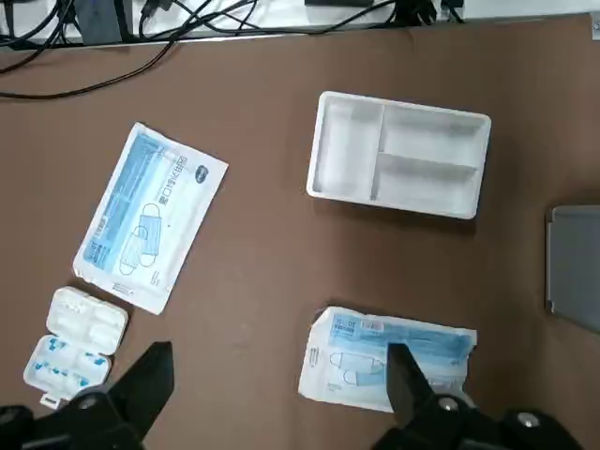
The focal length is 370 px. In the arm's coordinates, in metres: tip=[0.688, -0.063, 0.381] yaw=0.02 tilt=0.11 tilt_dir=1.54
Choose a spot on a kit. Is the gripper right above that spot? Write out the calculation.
Kit: at (398, 155)
Going straight down, the gripper lands at: (299, 259)
Error right in the image ≈ 0.145 m
Error up in the image ≈ 0.150 m
Image right, in the arm's axes = (cos(yaw), sin(yaw)) = (cos(0.02), sin(0.02)) = (1.000, 0.020)
Image up, in the arm's axes = (-sin(yaw), cos(yaw)) = (-0.020, 1.000)
Move = error right × image right + error up × image up = 0.145 × (1.000, 0.020) + 0.150 × (-0.020, 1.000) = (0.142, 0.153) m
Target = tip + move = (0.688, -0.063) + (0.142, 0.153) = (0.830, 0.090) m
Distance to move = √(0.142² + 0.153²) = 0.209 m
Lined up (within 0.02 m)? 0.209 ≥ 0.02, so no
